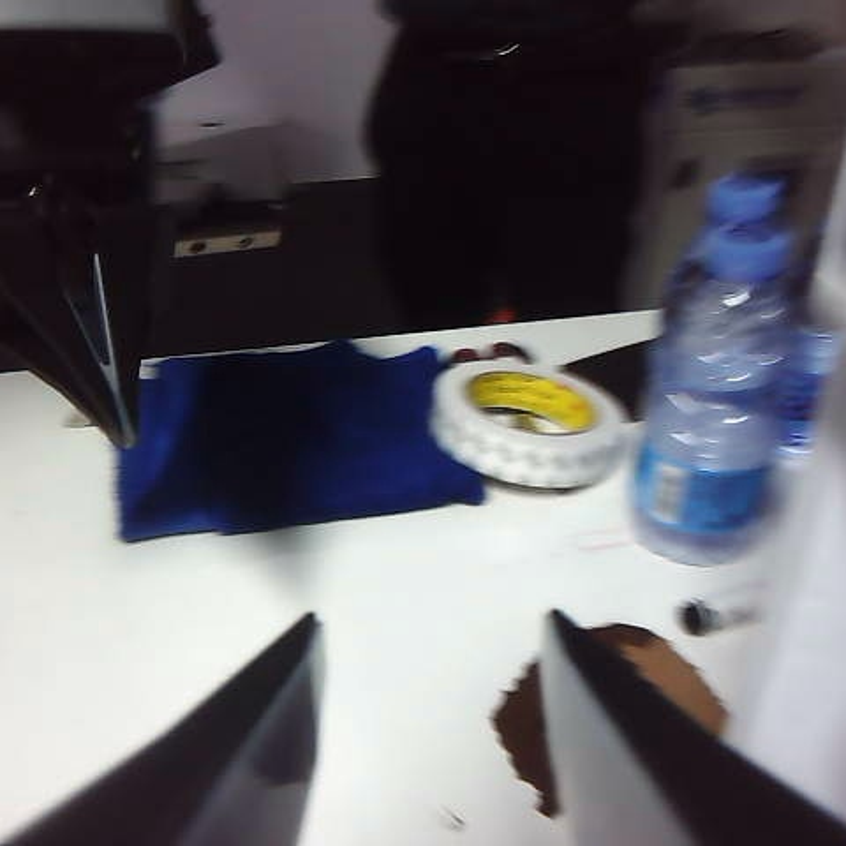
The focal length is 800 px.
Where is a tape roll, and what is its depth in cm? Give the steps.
Position in the image: (571, 418)
Edge pixels: (434, 412), (622, 438)
Apparent size = √((622 − 434)² + (438 − 412)²) = 190 px
Actual size ≈ 11.2 cm
Distance = focal length × actual size / apparent size = 800 × 11.2 / 190 = 47.2 cm
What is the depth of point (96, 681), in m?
0.355
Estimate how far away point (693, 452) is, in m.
0.376
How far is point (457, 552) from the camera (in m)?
0.421
